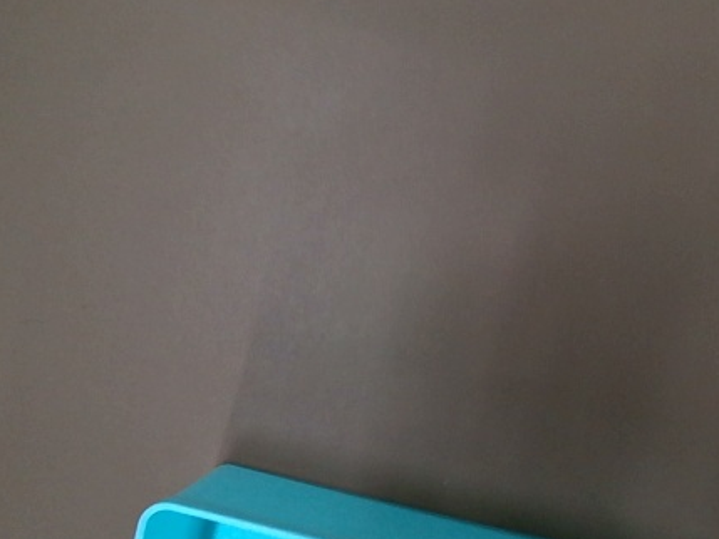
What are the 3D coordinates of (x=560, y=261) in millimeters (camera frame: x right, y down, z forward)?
(127, -5, 405)

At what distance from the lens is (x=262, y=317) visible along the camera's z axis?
41.7cm

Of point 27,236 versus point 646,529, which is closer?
point 646,529

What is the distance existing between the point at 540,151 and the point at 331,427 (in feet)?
0.72

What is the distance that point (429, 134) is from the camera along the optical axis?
16.16 inches

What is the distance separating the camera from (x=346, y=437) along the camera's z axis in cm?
41.3

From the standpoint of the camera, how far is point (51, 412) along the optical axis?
0.43 meters

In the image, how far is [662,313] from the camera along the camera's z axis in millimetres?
400

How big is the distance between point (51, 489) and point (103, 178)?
207mm

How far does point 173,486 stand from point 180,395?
61 mm

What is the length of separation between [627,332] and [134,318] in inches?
12.39

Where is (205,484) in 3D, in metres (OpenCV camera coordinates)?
(-0.088, 0.123, 0.365)

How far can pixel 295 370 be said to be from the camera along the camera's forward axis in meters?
0.41

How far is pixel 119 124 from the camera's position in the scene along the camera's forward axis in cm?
42.3

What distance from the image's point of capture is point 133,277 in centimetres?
42.2

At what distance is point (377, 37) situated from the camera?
41.3 cm

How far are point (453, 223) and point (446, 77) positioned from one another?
0.09m

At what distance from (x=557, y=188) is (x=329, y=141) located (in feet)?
0.47

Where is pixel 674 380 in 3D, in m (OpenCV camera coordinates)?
(0.201, 0.071, 0.400)
